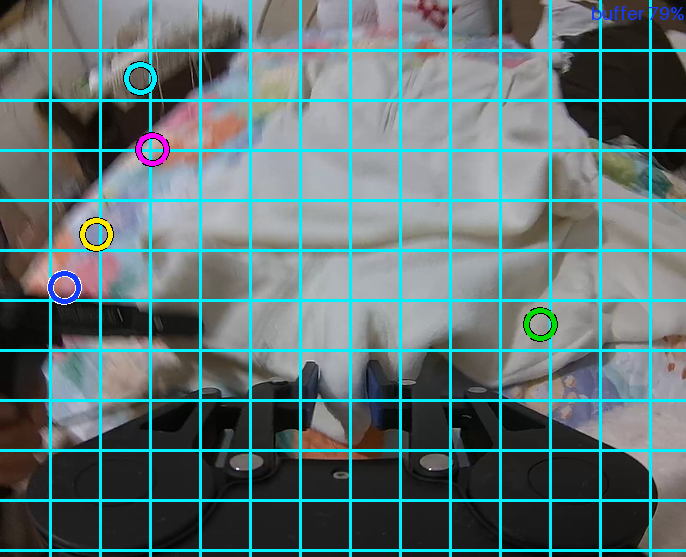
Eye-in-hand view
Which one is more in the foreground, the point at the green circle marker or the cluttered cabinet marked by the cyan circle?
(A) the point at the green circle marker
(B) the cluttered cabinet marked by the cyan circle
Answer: A
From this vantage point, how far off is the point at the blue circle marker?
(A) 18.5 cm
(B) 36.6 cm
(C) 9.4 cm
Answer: B
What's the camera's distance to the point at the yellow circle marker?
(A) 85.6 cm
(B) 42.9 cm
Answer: B
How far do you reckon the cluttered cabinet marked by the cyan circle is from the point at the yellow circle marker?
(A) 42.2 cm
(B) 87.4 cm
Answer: B
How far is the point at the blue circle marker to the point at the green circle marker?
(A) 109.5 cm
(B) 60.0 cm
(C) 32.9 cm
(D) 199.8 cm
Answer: B
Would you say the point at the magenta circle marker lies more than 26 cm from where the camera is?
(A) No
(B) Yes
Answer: B
